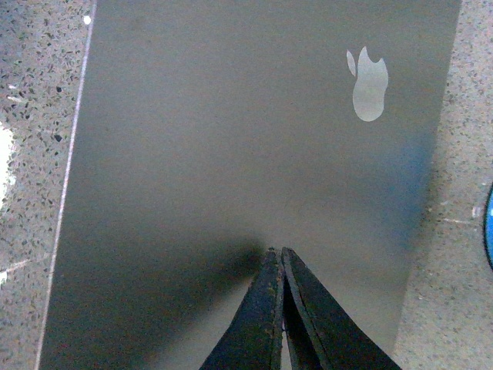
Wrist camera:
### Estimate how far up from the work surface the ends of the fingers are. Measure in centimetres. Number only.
9.1

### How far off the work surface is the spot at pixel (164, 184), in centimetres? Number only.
10.3

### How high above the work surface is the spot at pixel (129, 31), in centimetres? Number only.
10.6

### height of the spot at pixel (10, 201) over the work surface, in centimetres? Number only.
0.0

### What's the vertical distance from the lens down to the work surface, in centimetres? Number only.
18.6

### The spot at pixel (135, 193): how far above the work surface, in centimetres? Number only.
10.6

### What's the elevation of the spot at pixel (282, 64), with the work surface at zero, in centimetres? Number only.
8.9

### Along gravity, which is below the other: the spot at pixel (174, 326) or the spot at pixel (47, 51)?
spot at pixel (47, 51)

